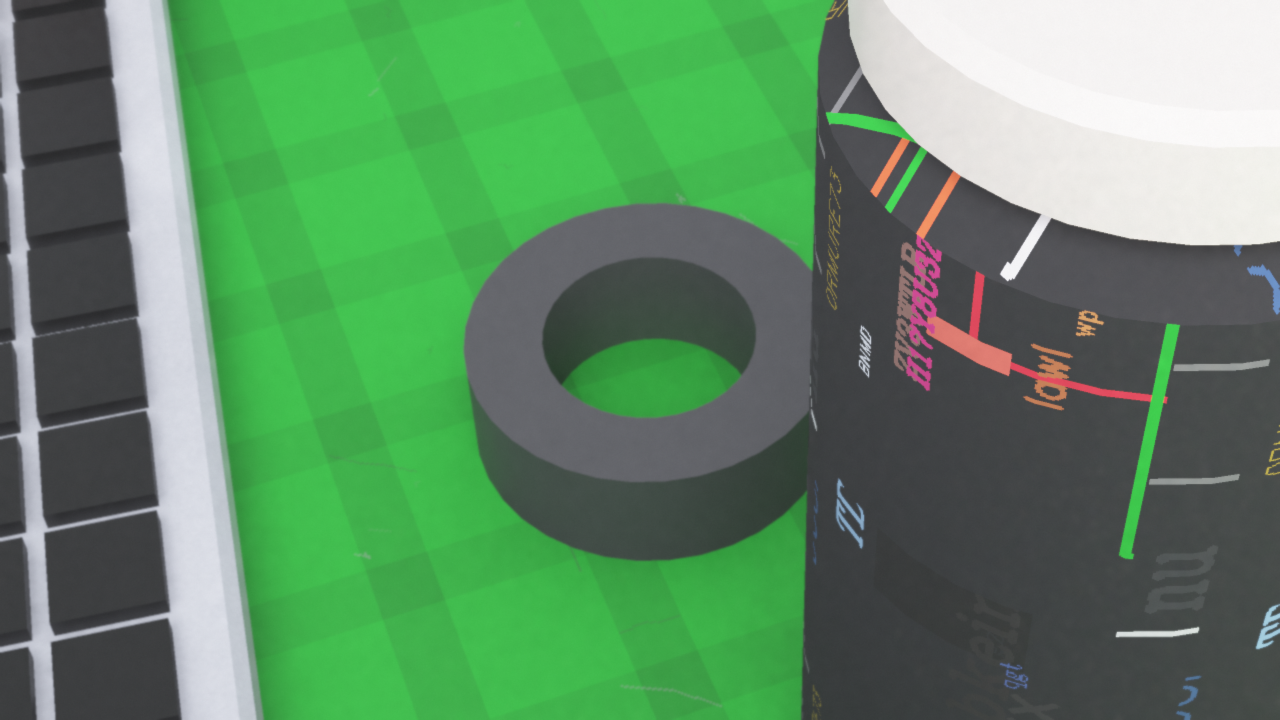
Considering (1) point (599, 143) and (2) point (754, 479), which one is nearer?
(2) point (754, 479)

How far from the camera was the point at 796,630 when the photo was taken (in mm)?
319

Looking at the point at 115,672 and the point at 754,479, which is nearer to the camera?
the point at 115,672

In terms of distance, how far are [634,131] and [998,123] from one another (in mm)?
211

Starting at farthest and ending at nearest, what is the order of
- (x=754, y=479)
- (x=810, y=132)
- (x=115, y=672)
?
(x=810, y=132) > (x=754, y=479) > (x=115, y=672)

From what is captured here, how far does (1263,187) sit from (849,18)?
0.141 feet

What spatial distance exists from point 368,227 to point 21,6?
76mm

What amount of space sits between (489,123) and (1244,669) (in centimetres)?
20.0

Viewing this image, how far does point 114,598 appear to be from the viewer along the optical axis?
306 millimetres

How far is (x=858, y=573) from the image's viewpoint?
0.785 feet

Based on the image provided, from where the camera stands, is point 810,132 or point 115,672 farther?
point 810,132

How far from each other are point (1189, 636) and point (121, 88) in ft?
0.74

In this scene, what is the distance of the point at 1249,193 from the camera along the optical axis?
0.18 metres

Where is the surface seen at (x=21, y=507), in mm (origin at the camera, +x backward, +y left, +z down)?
(-318, 88, 21)

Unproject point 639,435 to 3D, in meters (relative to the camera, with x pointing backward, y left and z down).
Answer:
(-0.319, 0.000, 0.011)

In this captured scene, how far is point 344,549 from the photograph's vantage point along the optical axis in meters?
0.33

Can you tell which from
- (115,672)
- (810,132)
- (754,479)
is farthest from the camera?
(810,132)

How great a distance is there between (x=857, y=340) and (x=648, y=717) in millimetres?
112

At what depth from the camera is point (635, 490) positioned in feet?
1.03

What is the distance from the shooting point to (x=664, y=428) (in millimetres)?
320

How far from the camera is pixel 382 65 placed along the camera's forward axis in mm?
403

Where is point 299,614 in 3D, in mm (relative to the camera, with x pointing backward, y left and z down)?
(-325, 50, 37)

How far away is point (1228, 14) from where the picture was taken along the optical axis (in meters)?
0.18
